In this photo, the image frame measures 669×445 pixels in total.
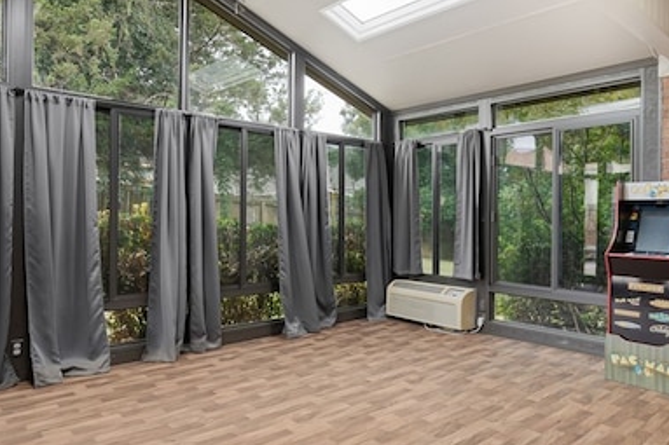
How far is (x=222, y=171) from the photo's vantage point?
488cm

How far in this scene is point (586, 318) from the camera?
179 inches

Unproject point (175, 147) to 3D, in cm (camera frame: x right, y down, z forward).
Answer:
(-136, -66, 434)

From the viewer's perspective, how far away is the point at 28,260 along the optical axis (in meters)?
3.73

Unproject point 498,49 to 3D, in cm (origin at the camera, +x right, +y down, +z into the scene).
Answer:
(147, -155, 435)

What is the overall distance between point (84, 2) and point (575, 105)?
171 inches

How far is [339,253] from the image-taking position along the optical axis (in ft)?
18.9

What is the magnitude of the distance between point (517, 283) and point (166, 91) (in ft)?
12.5

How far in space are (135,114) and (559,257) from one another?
4.00 m

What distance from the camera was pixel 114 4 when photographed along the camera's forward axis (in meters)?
4.20

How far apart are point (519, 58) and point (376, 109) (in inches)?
80.7

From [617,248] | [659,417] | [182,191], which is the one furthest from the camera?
[182,191]

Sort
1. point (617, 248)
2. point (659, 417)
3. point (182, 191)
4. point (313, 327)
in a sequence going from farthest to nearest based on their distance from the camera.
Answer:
point (313, 327)
point (182, 191)
point (617, 248)
point (659, 417)

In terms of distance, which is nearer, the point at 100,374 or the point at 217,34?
the point at 100,374

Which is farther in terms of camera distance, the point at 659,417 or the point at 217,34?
the point at 217,34

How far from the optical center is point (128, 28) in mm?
4266

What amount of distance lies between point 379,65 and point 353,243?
205 centimetres

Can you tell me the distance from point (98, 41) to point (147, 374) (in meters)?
2.71

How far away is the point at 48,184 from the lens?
148 inches

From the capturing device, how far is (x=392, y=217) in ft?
19.9

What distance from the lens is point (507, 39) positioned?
4.17 metres

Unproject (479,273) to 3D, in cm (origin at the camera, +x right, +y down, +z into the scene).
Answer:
(153, 52, 521)
